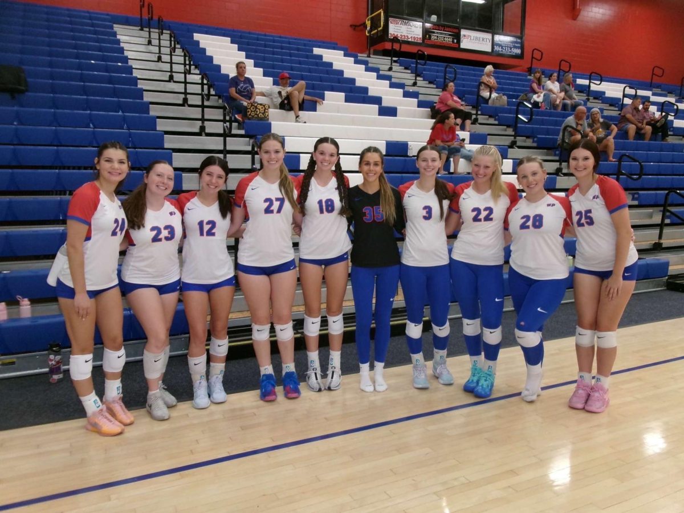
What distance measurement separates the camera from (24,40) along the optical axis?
742 cm

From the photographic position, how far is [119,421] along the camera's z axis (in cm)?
266

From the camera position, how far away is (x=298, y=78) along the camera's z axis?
889 cm

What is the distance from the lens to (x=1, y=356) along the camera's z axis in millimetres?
3238

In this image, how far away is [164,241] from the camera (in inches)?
104

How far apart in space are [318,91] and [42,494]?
7.45 m

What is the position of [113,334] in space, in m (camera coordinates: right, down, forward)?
(-1.16, 0.40, 2.57)

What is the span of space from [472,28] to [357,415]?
512 inches

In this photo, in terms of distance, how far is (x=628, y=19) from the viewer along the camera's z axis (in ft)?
49.5

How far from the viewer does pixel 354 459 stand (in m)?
2.38

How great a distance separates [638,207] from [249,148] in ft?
19.3

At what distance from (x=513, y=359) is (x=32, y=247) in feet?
12.1

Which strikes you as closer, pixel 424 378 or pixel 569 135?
pixel 424 378

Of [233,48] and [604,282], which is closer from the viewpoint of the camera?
[604,282]

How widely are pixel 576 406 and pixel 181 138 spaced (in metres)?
4.94

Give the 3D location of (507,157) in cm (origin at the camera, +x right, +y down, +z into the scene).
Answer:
(265, -159, 815)

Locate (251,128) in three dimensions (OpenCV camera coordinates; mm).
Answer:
(-1179, -1659, 6574)

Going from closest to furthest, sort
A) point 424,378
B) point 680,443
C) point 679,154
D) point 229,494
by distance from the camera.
point 229,494, point 680,443, point 424,378, point 679,154

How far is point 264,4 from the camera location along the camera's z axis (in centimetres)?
1143

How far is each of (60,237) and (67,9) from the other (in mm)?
7742

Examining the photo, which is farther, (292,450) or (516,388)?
(516,388)

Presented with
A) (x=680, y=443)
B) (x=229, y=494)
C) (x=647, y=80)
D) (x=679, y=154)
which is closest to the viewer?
(x=229, y=494)

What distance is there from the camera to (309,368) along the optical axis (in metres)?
3.16
